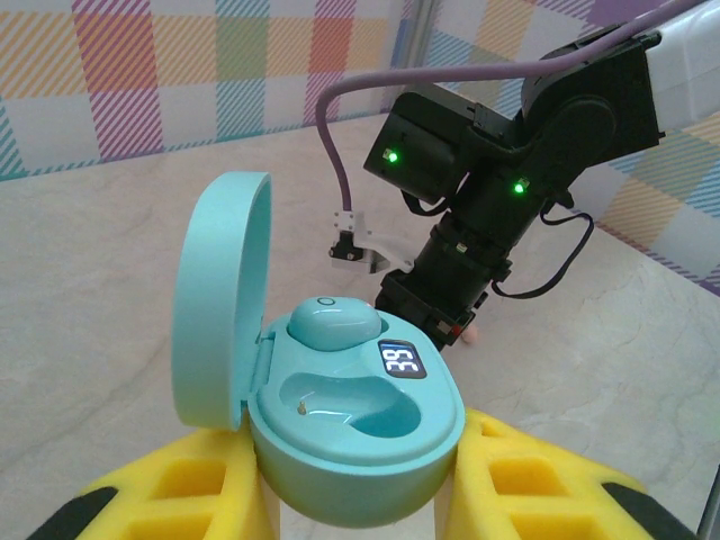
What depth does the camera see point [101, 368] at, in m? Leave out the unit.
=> 0.350
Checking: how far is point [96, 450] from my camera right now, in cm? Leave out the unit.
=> 30.3
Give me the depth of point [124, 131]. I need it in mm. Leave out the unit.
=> 595
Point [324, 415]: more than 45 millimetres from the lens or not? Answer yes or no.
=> yes
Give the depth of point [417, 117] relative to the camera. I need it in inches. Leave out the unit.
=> 11.1
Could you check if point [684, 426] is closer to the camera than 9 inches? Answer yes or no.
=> no
